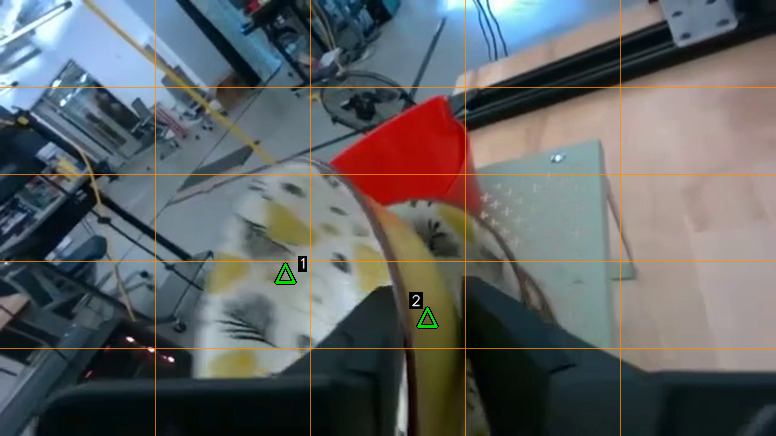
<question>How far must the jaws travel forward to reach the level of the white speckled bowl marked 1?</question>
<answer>3.9 centimetres</answer>
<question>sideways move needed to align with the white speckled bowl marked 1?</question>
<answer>Left: 5.1 centimetres</answer>
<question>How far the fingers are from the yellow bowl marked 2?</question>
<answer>2.5 centimetres</answer>
